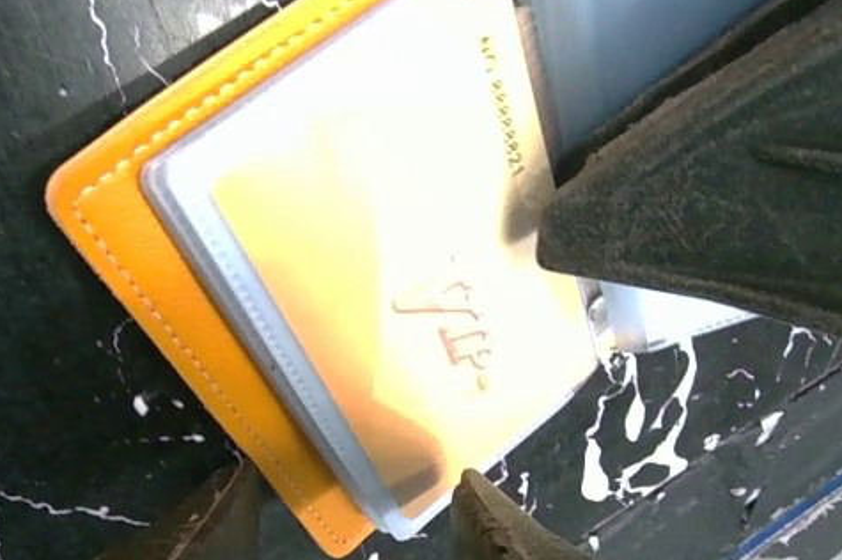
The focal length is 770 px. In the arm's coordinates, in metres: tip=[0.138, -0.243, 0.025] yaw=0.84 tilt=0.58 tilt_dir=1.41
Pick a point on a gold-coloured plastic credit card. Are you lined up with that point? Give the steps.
Gold-coloured plastic credit card: pixel (369, 252)
Spot straight below the gripper: (350, 474)
Error right in the image ≈ 0.002 m
Error up in the image ≈ 0.047 m
Image right, in the arm's axes = (cos(yaw), sin(yaw)) = (cos(0.84), sin(0.84)) = (0.667, 0.745)
Image up, in the arm's axes = (-sin(yaw), cos(yaw)) = (-0.745, 0.667)
Move = error right × image right + error up × image up = 0.002 × (0.667, 0.745) + 0.047 × (-0.745, 0.667) = (-0.034, 0.033) m
Target = tip + move = (0.138, -0.243) + (-0.034, 0.033) = (0.104, -0.210) m
Length of the move = √((-0.034)² + 0.033²) = 0.047 m
Lined up (within 0.02 m)? 0.047 ≥ 0.02, so no
